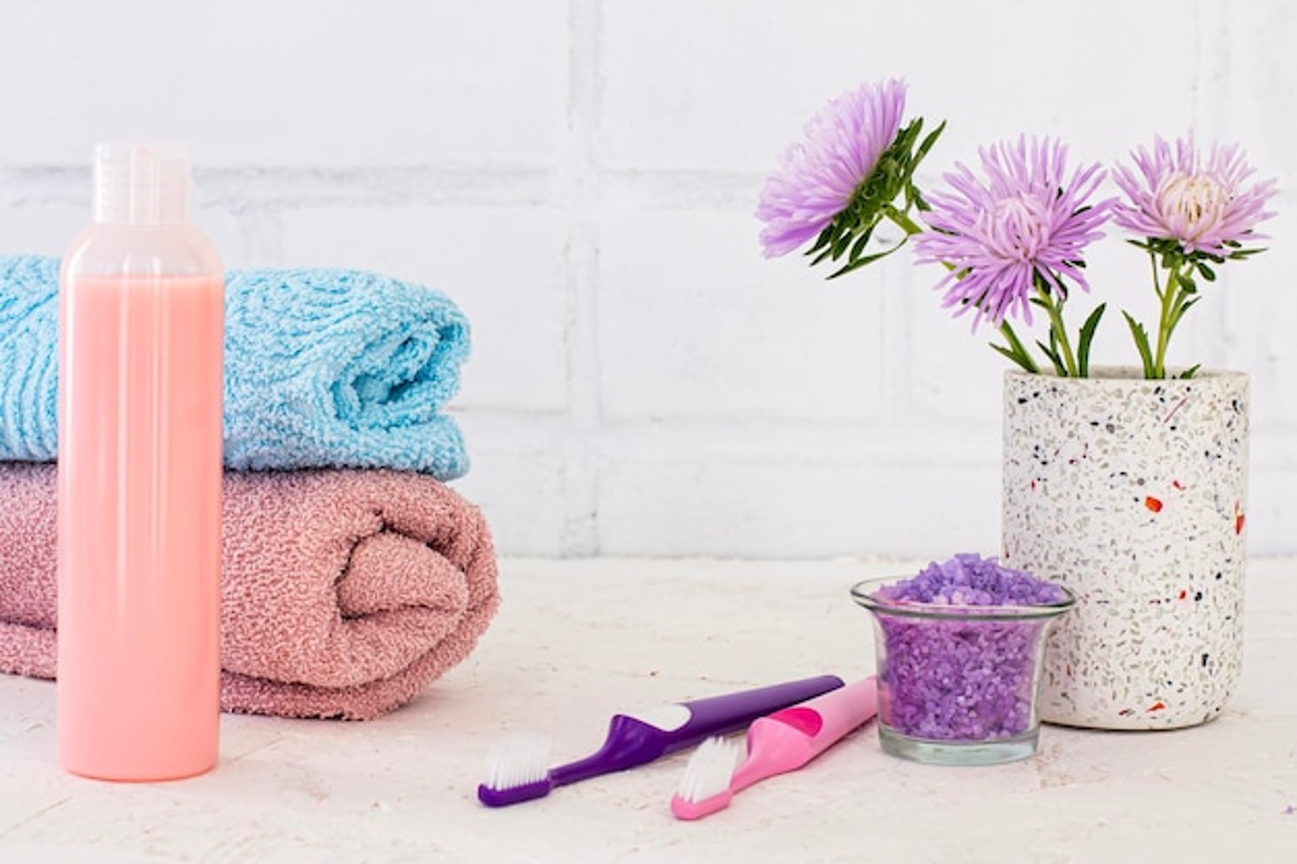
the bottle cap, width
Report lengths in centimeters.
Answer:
3.0 centimetres
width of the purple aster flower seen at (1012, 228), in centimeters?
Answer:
6.9 centimetres
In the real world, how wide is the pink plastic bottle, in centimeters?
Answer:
5.0 centimetres
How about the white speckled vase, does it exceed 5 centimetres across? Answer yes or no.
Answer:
yes
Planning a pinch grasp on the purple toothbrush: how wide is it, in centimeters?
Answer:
1.7 centimetres
